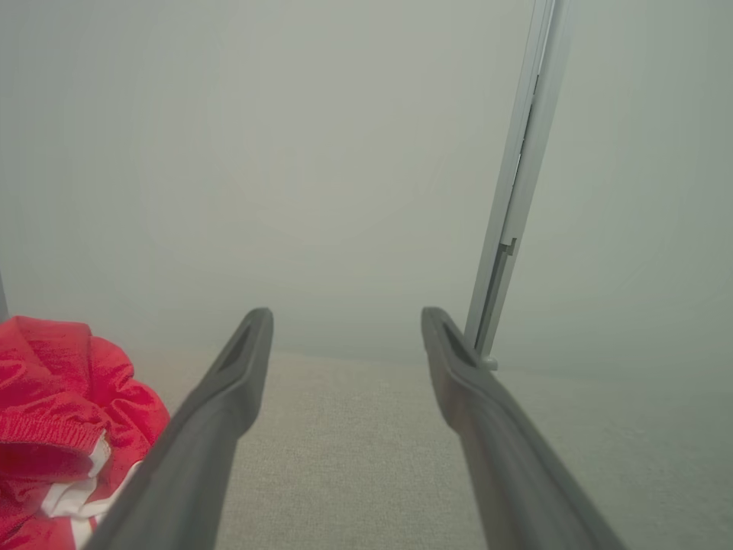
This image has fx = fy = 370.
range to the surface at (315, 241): 71 centimetres
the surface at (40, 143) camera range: 64 centimetres
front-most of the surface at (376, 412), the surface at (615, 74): the surface at (376, 412)
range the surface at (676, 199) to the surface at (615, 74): 27 centimetres
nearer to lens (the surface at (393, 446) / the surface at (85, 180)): the surface at (393, 446)
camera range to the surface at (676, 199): 73 centimetres
